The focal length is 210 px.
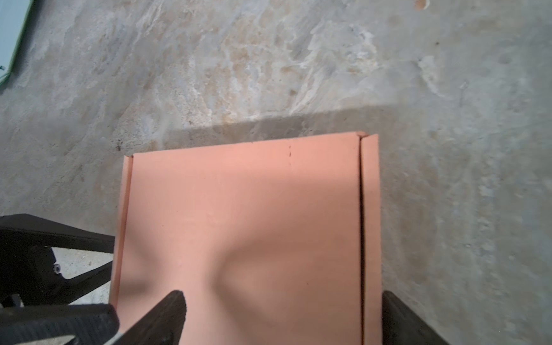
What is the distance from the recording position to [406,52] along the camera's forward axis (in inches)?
5.10

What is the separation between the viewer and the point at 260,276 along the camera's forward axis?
0.097m

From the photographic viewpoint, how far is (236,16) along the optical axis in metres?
0.180

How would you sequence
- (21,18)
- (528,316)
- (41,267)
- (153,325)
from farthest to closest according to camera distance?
(21,18), (41,267), (528,316), (153,325)

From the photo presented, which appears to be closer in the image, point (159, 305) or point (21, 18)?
point (159, 305)

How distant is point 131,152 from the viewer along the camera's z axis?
205 millimetres

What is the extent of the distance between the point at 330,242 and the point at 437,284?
0.070m

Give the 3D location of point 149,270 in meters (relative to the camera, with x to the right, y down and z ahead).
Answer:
(-0.074, 0.053, 0.123)

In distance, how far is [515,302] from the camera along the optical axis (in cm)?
9.8

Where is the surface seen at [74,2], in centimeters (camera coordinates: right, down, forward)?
(-24.8, -19.7, 27.4)

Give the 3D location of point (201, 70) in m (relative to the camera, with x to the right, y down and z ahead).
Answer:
(-0.064, -0.081, 0.186)

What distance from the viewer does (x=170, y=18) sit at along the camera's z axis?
0.682 feet

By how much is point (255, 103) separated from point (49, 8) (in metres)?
0.352

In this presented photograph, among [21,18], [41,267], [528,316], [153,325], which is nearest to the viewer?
[153,325]

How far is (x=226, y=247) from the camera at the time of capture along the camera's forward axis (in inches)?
4.18

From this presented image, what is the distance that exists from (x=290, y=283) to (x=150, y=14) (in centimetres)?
26.5

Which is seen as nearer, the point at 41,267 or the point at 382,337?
the point at 382,337

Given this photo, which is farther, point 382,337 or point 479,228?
point 479,228

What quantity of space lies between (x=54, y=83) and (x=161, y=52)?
177 mm

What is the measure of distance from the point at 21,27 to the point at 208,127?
0.339m

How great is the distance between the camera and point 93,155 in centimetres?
22.5

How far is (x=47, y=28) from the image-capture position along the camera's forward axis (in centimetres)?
29.1

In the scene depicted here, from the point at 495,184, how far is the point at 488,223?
1.8 centimetres
